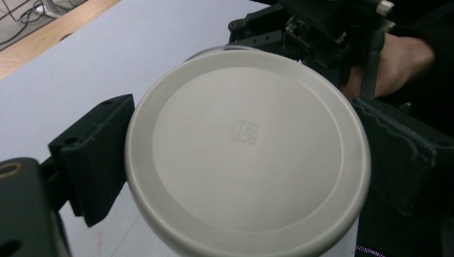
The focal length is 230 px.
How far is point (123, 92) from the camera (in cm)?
32.9
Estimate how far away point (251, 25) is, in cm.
18.8
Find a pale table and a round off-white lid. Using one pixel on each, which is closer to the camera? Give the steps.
Pale table: pixel (107, 59), depth: about 37.3 cm
Round off-white lid: pixel (246, 153), depth: about 7.4 cm
Comparison: 7.4 < 37.3
Closer: round off-white lid
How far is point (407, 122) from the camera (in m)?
0.070
